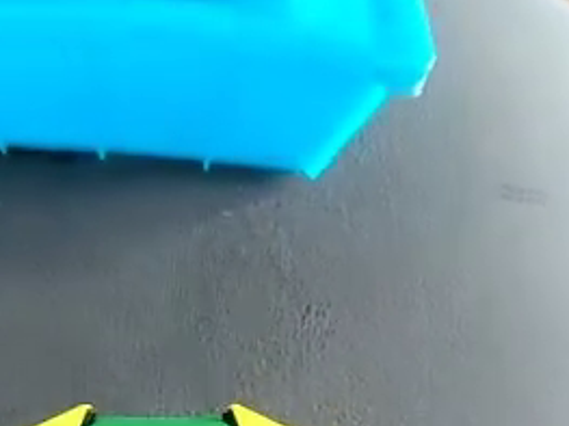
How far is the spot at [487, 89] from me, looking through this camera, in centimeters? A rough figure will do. 21
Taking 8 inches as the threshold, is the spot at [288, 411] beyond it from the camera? No
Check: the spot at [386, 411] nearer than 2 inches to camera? No
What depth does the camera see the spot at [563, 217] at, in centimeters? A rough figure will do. 20
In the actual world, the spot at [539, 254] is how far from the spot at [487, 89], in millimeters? 83
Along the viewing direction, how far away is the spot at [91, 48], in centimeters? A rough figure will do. 9
